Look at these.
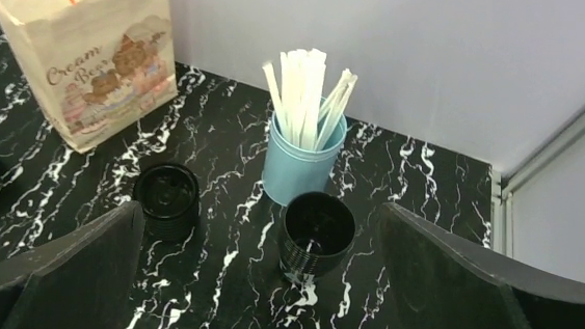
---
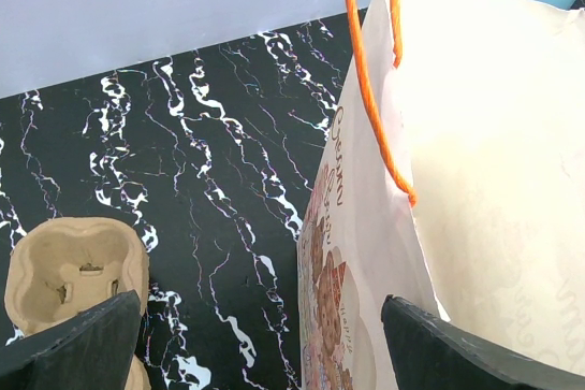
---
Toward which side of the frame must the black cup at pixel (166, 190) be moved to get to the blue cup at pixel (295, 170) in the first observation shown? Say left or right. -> Right
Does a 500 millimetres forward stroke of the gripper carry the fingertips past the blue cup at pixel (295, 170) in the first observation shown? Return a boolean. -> True
